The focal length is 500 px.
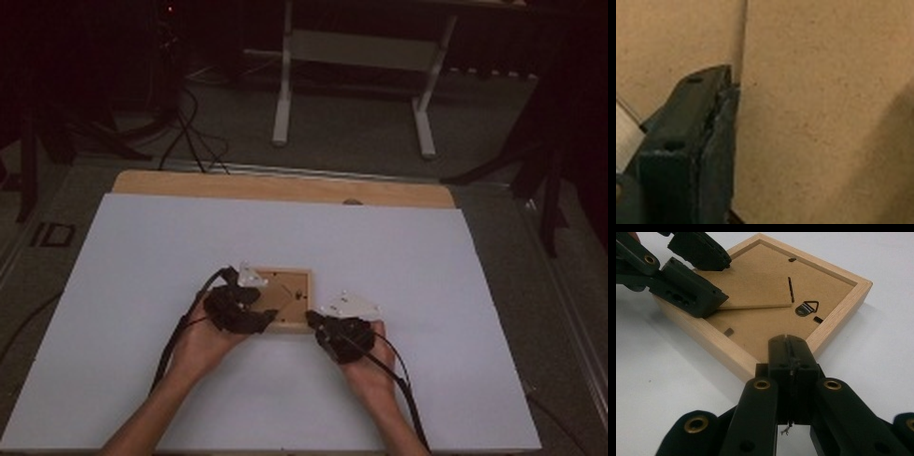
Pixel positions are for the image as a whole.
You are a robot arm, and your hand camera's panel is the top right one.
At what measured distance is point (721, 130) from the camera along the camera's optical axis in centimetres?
8.4

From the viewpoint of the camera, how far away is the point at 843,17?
107 mm

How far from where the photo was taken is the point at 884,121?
98 mm

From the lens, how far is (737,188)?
0.094 meters

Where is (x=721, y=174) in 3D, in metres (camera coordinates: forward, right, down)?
(0.084, -0.007, 0.010)

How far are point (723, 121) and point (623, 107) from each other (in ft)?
0.125

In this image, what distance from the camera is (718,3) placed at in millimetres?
124

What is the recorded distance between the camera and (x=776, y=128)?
0.098 metres

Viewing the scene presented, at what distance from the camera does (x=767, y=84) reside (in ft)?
0.331

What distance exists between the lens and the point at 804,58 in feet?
0.338

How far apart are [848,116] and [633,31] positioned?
58 millimetres

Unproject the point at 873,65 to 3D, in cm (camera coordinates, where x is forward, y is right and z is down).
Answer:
(10.3, 2.3, -1.0)

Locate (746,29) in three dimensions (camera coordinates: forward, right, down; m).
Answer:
(0.106, -0.004, -0.018)

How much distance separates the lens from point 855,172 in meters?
0.096

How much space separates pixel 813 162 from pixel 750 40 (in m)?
0.029
